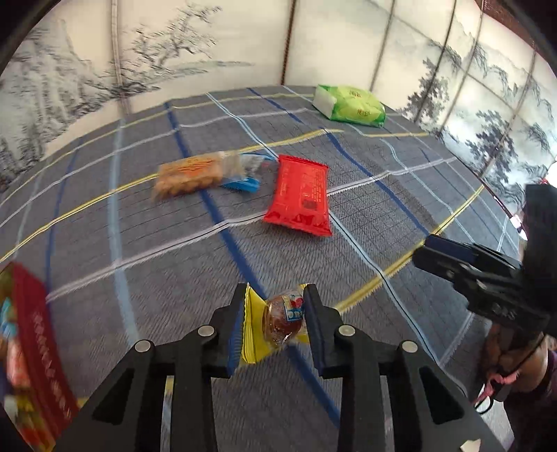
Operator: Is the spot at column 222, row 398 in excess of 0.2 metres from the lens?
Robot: No.
